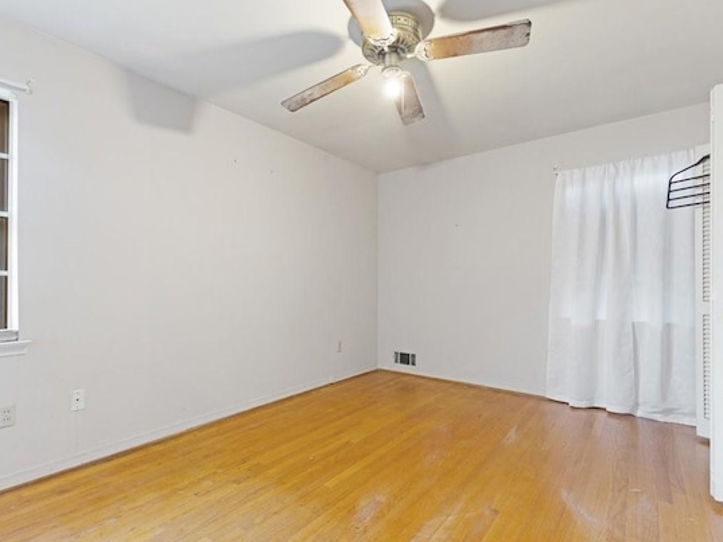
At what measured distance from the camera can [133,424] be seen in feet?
8.21

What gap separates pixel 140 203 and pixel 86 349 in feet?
3.23

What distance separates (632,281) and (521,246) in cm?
95

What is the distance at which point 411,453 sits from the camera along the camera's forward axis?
2545mm

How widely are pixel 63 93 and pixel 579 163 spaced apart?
4013mm

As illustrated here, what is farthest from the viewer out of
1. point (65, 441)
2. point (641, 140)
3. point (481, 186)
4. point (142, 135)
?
point (481, 186)

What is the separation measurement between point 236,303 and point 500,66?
8.39 feet

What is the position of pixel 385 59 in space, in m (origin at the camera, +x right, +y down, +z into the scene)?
(0.12, -1.11, 2.10)

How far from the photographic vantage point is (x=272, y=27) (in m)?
2.14

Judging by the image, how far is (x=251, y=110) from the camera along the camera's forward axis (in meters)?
3.18

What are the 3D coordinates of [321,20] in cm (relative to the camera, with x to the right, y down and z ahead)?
(-22, -132, 209)

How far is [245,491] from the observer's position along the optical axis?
2.02 m

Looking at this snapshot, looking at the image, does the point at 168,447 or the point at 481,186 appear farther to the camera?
the point at 481,186

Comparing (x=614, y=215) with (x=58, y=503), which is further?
(x=614, y=215)

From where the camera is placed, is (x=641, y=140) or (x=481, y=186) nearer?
(x=641, y=140)

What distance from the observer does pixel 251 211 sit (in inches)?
132

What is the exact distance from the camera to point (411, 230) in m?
4.76

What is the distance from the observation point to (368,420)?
3132mm

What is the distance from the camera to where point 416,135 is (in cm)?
374

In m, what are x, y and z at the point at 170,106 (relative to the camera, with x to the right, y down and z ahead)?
(-1.37, -1.17, 2.76)

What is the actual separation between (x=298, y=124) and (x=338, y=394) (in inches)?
100

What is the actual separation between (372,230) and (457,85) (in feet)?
7.60

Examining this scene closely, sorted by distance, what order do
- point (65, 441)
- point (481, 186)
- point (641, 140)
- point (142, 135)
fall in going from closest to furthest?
point (65, 441) < point (142, 135) < point (641, 140) < point (481, 186)
